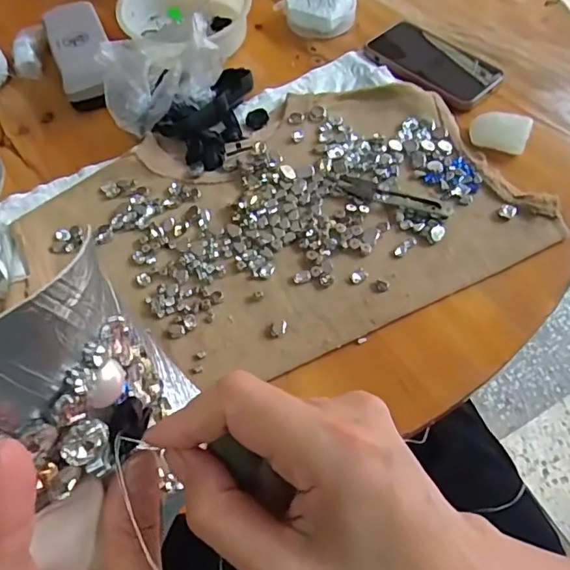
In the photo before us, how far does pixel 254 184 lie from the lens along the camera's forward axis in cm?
47.6

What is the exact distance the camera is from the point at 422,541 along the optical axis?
165 millimetres

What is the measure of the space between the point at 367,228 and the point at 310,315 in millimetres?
95

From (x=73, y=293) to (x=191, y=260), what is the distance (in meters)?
0.288

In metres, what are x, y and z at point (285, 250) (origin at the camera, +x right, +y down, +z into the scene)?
(0.000, -0.029, 0.445)

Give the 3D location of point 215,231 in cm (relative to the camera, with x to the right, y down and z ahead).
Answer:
(-6.1, -4.8, 45.9)

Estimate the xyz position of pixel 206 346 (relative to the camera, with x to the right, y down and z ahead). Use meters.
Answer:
(-0.061, 0.048, 0.405)

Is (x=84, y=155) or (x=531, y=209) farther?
(x=84, y=155)

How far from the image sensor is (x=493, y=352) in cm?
40.0

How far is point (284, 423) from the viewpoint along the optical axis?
0.530 feet

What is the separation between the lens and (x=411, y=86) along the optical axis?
525mm

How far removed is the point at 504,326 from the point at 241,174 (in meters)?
0.264

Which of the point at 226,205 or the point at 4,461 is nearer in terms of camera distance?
the point at 4,461

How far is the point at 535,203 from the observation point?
45.0 centimetres

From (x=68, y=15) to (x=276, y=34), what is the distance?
23.8cm

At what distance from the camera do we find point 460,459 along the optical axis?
0.456 meters

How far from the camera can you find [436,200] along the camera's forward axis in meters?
0.461

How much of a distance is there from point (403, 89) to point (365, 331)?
0.889 feet

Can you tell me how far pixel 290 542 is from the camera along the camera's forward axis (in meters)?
0.166

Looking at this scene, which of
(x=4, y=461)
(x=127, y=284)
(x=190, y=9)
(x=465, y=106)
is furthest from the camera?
(x=190, y=9)

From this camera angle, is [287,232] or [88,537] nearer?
[88,537]

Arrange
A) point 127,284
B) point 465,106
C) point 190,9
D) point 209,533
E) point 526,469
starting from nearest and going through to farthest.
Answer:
point 209,533 → point 127,284 → point 465,106 → point 190,9 → point 526,469

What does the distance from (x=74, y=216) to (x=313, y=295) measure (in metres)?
0.231
